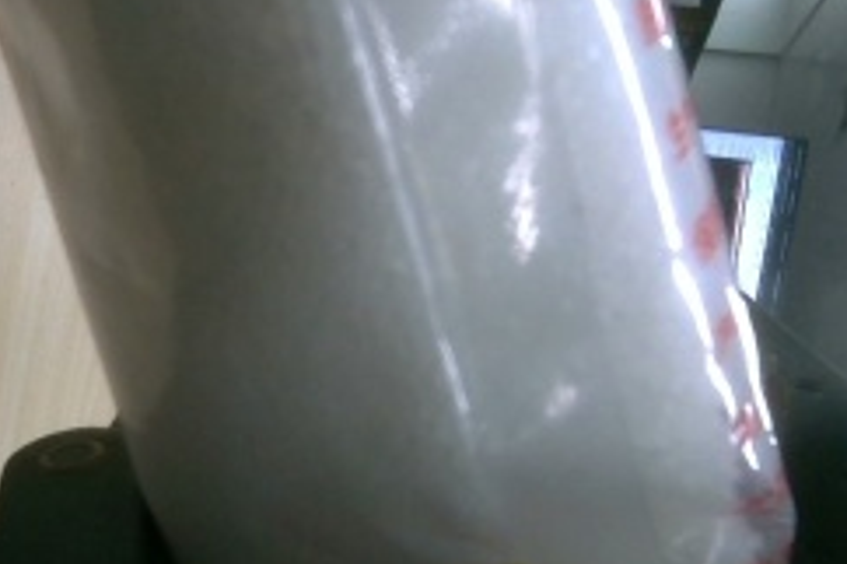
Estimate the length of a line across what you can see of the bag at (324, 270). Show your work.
Actual size ≈ 5.7 cm
Endpoints: (91, 329), (709, 173)
Size in the image = √((709 − 91)² + (329 − 173)²) = 637 px
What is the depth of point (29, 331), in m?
0.265
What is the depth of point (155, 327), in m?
0.063
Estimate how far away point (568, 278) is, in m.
0.064
